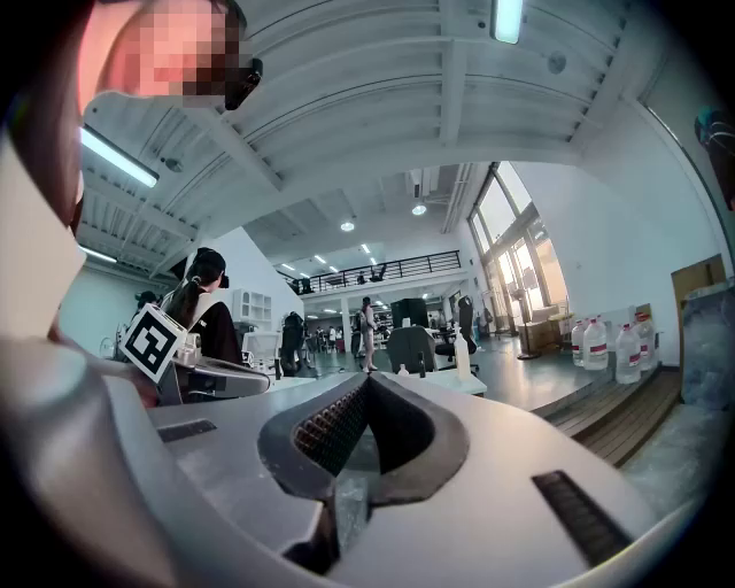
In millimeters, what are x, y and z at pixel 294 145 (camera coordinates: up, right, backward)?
(1445, -762, -1374)

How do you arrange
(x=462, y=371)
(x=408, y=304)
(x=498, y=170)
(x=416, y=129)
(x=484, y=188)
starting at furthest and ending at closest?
(x=484, y=188)
(x=498, y=170)
(x=408, y=304)
(x=416, y=129)
(x=462, y=371)

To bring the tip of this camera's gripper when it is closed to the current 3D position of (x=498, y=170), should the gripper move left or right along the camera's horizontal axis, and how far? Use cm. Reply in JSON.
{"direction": "right", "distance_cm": 330.3}

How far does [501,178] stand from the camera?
3.356 meters

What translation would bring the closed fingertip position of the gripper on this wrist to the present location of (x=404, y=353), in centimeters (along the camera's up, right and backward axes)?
(-53.8, 32.3, -140.6)

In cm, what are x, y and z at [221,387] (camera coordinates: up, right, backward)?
(-11.8, -17.7, -15.2)

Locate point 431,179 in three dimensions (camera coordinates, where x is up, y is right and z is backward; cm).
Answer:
(350.4, 196.5, -489.2)

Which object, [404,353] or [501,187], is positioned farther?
[501,187]

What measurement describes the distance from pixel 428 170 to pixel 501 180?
82.42 inches

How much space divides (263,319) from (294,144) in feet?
12.709

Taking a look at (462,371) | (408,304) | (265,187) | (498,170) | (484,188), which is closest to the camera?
(462,371)

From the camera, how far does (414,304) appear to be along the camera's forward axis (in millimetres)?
2524

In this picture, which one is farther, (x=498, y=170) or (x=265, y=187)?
(x=498, y=170)

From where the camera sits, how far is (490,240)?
4.630m

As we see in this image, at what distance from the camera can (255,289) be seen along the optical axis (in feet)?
12.830

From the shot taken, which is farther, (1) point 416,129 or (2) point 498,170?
(2) point 498,170

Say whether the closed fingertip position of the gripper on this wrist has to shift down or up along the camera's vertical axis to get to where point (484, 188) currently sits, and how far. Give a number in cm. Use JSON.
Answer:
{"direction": "up", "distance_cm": 310.5}

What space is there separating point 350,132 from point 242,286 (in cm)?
383.1

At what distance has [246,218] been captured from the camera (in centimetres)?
198.6

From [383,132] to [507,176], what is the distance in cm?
378.7

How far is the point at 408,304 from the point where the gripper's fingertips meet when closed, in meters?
2.454

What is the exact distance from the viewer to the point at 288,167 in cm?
162.4

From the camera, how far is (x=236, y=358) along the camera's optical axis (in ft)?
2.989

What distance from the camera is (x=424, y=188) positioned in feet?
17.185

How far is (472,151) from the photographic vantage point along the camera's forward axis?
130.5cm

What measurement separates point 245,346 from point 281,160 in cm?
204.5

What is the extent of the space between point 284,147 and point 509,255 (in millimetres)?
5199
